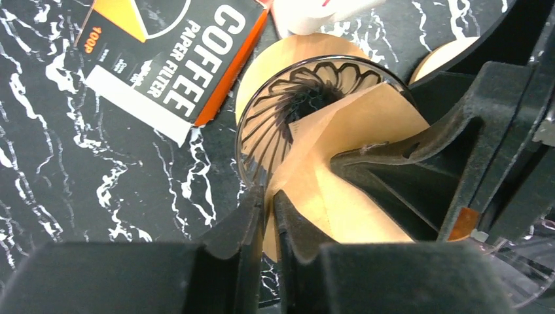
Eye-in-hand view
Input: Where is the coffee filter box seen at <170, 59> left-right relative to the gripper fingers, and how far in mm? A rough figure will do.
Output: Approximately 94 mm to the left.
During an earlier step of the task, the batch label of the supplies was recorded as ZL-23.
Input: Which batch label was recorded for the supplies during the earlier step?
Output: The recorded batch label was ZL-23.
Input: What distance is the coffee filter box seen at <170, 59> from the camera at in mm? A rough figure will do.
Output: About 265 mm from the camera.
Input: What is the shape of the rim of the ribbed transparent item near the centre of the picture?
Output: The rim of the ribbed transparent item is circular.
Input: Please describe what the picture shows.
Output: The picture shows a black gripper holding a brown paper filter over a ribbed, transparent, round-rimmed item, with a package of coffee filters lying nearby on a dark surface with white marble veining.
